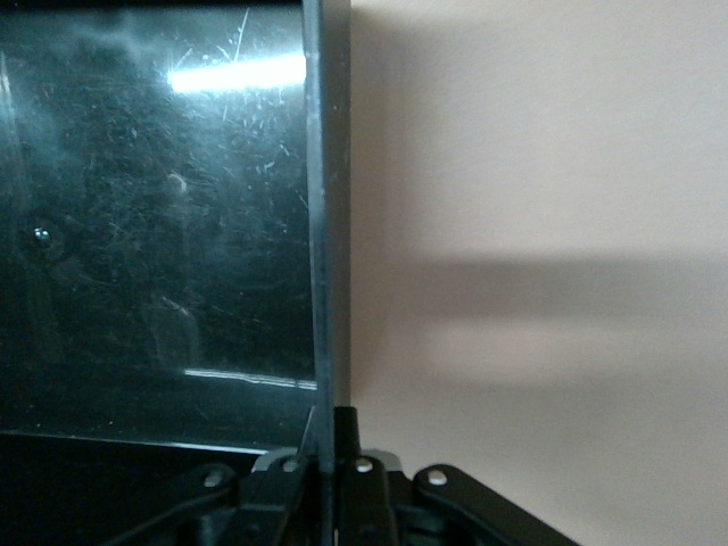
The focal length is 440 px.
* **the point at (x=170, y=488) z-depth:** 10.8 cm
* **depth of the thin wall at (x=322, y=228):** 10.5 cm
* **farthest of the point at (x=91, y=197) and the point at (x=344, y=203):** The point at (x=91, y=197)
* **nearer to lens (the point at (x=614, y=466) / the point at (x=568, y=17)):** The point at (x=568, y=17)
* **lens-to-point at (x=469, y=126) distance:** 20.2 cm
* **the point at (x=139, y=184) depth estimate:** 20.3 cm
